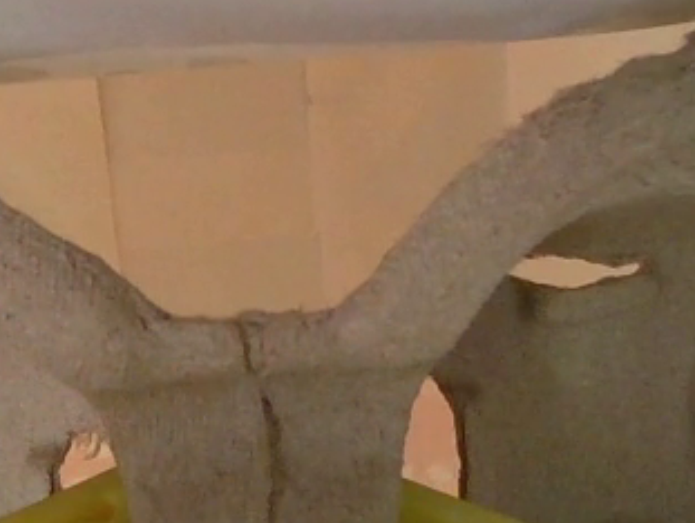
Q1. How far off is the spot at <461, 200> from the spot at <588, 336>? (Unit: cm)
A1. roughly 5.8 centimetres

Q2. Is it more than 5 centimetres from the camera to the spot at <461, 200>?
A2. yes

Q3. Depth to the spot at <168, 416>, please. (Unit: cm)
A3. 6.8 centimetres or so.

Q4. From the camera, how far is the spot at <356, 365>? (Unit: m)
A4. It's 0.070 metres away.

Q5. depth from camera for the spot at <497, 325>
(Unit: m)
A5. I'd say 0.118 metres.

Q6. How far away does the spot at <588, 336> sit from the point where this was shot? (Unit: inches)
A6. About 4.8 inches.

